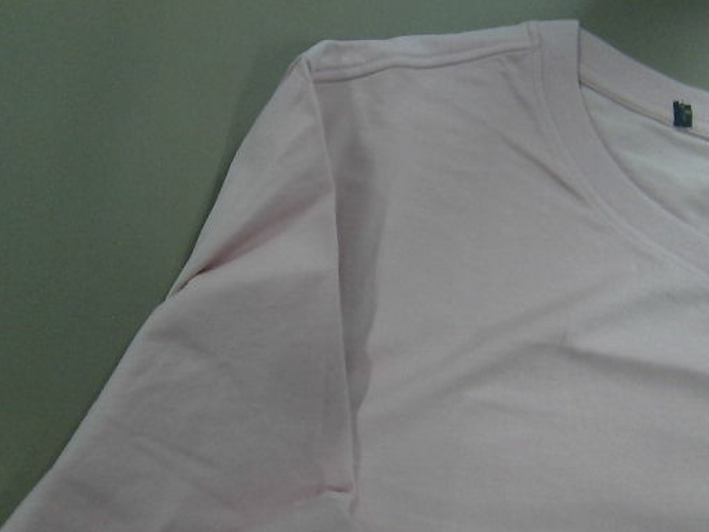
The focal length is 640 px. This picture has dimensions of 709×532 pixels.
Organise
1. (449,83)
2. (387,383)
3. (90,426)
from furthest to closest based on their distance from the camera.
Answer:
(449,83), (387,383), (90,426)

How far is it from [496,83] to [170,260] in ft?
0.493

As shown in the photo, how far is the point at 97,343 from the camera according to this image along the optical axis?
0.207m

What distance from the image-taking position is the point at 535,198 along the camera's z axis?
254 mm

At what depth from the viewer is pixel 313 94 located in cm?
25.1

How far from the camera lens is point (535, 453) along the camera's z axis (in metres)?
0.221

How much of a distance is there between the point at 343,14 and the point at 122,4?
3.45 inches

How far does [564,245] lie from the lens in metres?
0.250

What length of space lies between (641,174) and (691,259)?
0.039m

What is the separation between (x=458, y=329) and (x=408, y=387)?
0.028 meters

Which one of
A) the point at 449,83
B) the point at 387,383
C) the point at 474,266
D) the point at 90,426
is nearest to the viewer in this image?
the point at 90,426

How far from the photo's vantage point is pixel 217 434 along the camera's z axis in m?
0.203

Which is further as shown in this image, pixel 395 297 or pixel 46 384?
pixel 395 297

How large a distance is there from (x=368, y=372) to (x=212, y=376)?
52mm

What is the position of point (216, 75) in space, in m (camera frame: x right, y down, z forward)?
(-0.053, -0.073, 0.246)

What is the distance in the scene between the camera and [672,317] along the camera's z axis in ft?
0.813

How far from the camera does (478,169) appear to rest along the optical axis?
254 millimetres

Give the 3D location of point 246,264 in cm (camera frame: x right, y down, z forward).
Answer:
(-3.8, 0.0, 22.4)

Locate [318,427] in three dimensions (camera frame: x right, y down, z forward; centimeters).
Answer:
(-1.2, 5.3, 21.0)

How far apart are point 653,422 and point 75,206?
21.8 centimetres

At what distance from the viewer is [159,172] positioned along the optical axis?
230mm

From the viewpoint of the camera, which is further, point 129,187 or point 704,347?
point 704,347
